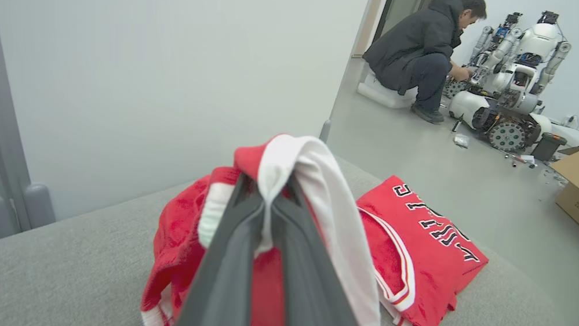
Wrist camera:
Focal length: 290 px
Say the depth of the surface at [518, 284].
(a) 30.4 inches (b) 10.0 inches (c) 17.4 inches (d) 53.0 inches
c
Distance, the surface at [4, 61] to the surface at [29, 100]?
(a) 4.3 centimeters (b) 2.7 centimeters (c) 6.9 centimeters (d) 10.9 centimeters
c
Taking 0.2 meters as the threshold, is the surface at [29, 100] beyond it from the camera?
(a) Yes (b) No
a
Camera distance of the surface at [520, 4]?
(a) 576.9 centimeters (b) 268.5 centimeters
b
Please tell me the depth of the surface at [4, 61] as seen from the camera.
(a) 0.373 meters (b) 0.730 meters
a
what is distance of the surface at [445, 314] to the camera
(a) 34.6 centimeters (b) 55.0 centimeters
a
